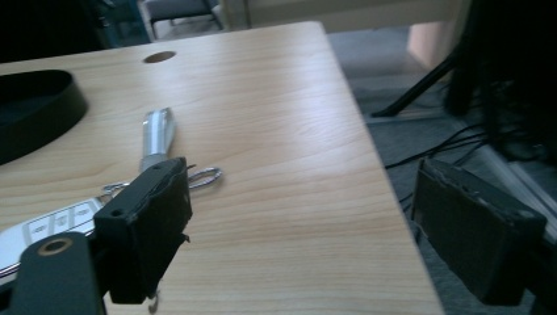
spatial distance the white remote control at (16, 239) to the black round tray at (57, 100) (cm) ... 16.3
